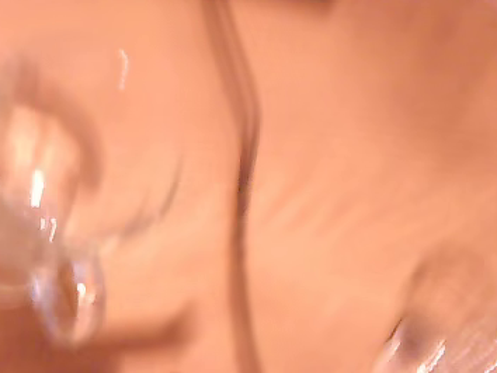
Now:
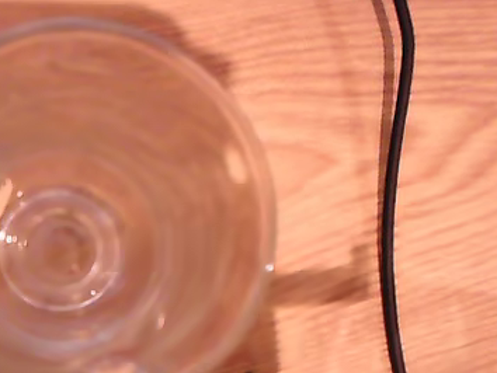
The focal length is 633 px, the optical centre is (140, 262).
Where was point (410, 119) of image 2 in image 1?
[256, 185]
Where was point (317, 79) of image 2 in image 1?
[197, 149]
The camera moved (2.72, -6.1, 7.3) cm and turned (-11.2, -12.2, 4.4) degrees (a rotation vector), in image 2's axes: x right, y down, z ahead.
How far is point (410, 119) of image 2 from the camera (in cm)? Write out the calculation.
Match in image 1: (256, 185)
Lens distortion: small
With the camera's turn undone = (256, 185) rotated by (11.2, 12.2, -4.4) degrees = (401, 29)
Parallax in y = 29 - 119 = -90 px
Pixels from centre = 29 - 262 = -233 px
Depth = (focal length × move down - pixels from centre × move ahead) / parallax = (633 × (-6.1) - (-233) × 7.3) / (-90) = (-3861.3 - (-1700.9)) / (-90) = -2160.4 / (-90) = 24.0 cm
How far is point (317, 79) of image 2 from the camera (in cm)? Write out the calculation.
Match in image 1: (197, 149)
Lens distortion: small
With the camera's turn undone = (197, 149) rotated by (11.2, 12.2, -4.4) degrees = (331, -4)
Parallax in y = -4 - 79 = -83 px
Pixels from centre = -4 - 262 = -266 px
Depth = (focal length × move down - pixels from centre × move ahead) / parallax = (633 × (-6.1) - (-266) × 7.3) / (-83) = (-3861.3 - (-1941.8)) / (-83) = -1919.5 / (-83) = 23.1 cm
